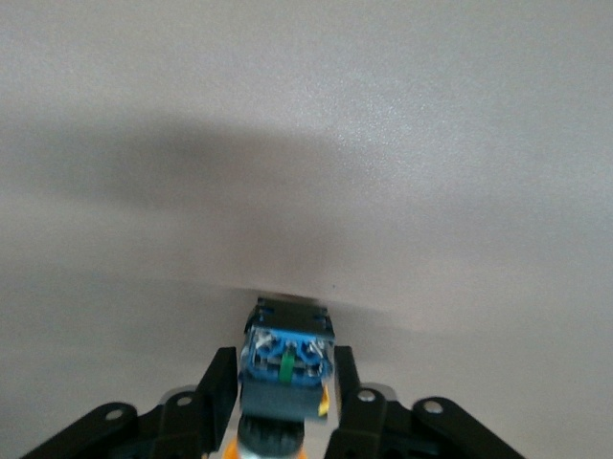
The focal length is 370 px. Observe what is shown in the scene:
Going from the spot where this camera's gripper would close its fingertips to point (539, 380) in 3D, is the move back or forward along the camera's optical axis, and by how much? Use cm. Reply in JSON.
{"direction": "forward", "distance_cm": 2.4}

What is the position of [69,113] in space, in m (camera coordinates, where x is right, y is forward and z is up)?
(-0.095, 0.146, 0.047)

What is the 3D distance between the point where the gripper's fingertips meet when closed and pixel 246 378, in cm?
2.5

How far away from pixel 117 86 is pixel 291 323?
0.117 m

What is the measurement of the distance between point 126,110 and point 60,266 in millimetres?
75

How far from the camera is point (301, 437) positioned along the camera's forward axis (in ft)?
0.481

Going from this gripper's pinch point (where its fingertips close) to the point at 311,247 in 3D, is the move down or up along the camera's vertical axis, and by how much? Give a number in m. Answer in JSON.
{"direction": "up", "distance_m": 0.053}

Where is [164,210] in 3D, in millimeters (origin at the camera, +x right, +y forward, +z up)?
(-62, 157, 9)

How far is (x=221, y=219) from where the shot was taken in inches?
6.28

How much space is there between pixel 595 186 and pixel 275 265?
0.147 metres

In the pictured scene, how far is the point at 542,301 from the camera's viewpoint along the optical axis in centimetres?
17.7

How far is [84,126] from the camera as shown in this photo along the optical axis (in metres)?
0.148

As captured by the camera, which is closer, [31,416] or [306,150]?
[306,150]

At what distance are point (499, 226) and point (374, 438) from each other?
0.383 ft

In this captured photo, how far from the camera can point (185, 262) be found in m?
0.163

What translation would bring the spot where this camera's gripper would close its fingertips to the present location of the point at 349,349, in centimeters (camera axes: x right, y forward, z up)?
(2.8, -0.9, 1.0)

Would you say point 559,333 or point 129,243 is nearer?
point 129,243

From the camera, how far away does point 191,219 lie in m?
0.159

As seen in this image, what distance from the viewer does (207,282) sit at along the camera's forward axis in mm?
166

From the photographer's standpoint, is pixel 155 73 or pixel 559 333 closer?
pixel 155 73

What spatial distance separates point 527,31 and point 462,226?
0.082 meters

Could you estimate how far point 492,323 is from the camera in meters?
0.179

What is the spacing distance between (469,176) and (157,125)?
0.133m

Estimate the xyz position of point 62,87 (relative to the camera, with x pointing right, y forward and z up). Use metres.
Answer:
(-0.096, 0.144, 0.056)

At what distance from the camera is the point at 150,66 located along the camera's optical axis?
0.143 m
